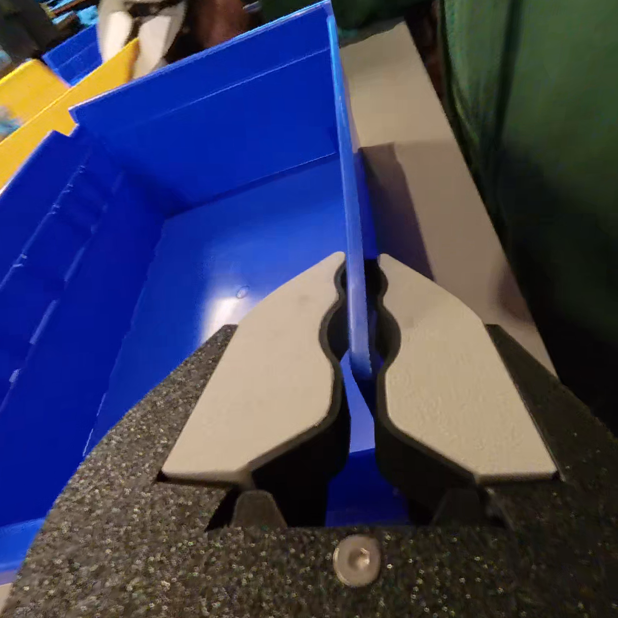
Operator: Distance of the point at column 187, row 48 from the lens?
Options: 16.0 in | 27.0 in
Robot: 16.0 in
Operator: Distance of the point at column 581, row 249 from the lens?
Options: 6.4 in | 12.2 in | 23.1 in
Robot: 6.4 in
Operator: Distance of the point at column 598, row 232 from the lens?
Options: 3.1 in | 5.9 in | 11.6 in
Robot: 5.9 in
Operator: Distance of the point at column 573, row 436 from the lens?
Options: 1.4 in | 2.5 in
Robot: 2.5 in
Operator: Distance of the point at column 339, row 488 from the lens?
Options: 5.4 in | 3.0 in | 1.7 in | 9.8 in
Robot: 5.4 in
Operator: Distance of the point at column 270, row 133 from the lens?
Options: 24.0 in | 46.3 in | 12.4 in | 6.4 in
Robot: 12.4 in
Operator: How much distance separates the camera from the point at column 72, row 6?
Options: 137.6 in | 71.5 in | 264.7 in | 509.3 in
Robot: 137.6 in
Operator: How far apart, point to point, are the point at column 573, row 436 and the point at column 72, row 6?
Options: 185.8 in | 349.1 in
Robot: 185.8 in
